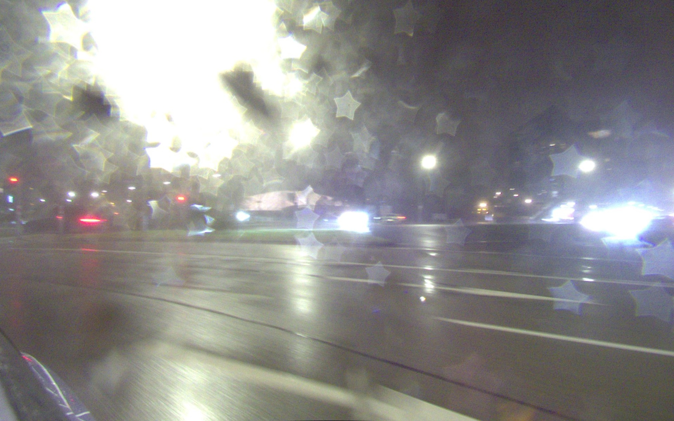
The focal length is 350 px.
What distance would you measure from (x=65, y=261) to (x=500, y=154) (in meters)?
67.1

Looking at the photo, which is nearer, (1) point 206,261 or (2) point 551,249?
(1) point 206,261

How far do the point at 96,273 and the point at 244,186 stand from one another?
37991 millimetres

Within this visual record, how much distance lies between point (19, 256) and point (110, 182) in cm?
868

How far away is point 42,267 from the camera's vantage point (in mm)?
9139

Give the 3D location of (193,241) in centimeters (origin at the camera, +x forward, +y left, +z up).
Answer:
(1589, 629, -142)

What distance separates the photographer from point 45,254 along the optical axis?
1184 cm

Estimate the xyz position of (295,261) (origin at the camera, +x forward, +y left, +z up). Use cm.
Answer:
(1005, 104, -145)

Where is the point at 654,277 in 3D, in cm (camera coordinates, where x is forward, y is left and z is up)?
(727, -669, -137)

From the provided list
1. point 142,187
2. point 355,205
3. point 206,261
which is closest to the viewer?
point 206,261

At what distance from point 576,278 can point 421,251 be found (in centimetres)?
501

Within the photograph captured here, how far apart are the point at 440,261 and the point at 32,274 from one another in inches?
402

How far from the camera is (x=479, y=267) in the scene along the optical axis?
28.7ft

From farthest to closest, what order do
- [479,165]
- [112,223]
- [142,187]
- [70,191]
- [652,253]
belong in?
[479,165] > [112,223] > [70,191] > [142,187] > [652,253]

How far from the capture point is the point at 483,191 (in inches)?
2493

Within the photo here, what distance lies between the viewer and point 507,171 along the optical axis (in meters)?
62.8

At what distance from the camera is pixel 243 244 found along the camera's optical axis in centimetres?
1469

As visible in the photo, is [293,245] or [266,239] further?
[266,239]

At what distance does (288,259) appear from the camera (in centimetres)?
1055

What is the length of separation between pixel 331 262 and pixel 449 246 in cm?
593

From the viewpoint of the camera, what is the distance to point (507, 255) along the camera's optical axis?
10747 millimetres

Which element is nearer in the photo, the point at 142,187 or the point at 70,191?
the point at 142,187

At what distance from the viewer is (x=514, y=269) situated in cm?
843
